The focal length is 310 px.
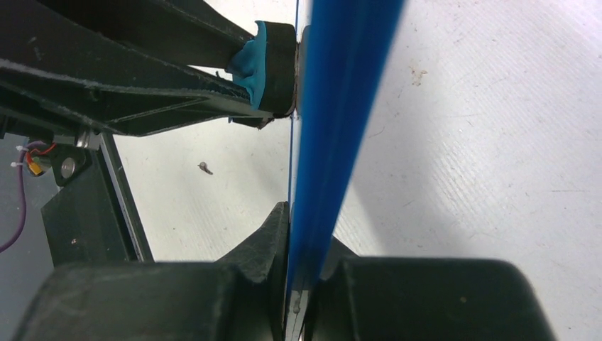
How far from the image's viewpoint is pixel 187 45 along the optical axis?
13.6 centimetres

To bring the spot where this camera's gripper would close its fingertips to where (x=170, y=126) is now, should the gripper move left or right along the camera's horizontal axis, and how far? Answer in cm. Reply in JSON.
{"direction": "left", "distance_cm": 6.4}

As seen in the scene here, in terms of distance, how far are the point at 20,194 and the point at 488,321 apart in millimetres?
656

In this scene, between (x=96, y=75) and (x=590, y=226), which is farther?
(x=590, y=226)

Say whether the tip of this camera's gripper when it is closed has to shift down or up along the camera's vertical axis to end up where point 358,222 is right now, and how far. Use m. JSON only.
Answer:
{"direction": "down", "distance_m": 0.029}

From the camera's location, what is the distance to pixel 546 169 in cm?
22.9

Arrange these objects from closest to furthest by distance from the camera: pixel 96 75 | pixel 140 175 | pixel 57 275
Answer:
pixel 57 275 < pixel 96 75 < pixel 140 175

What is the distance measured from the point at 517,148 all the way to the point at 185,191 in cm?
33.0

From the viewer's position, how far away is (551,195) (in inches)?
8.87

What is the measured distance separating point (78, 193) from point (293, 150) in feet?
1.089

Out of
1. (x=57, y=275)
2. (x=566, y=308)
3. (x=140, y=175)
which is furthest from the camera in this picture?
(x=140, y=175)

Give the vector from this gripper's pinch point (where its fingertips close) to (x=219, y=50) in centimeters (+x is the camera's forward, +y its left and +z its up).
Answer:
(-0.8, 3.3, 7.4)

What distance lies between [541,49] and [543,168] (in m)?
0.095

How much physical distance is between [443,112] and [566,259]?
0.139 m

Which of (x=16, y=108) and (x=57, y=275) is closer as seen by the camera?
(x=57, y=275)

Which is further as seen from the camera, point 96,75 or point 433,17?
point 433,17

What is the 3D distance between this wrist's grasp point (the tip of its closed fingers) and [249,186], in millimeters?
185

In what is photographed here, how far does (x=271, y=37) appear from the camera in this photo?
12.5cm

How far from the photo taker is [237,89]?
14.2 centimetres

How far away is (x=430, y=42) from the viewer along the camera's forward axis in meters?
0.276

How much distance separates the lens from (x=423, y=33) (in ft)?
0.917

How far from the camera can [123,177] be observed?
406mm

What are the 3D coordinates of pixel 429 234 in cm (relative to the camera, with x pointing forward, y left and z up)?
(25.4, -10.8, -5.3)

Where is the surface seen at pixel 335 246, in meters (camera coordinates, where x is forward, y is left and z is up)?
(0.091, -0.011, -0.023)

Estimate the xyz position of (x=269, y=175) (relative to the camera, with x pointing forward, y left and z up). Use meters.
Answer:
(0.320, 0.030, -0.006)

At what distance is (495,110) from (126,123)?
26.5cm

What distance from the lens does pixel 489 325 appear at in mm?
30
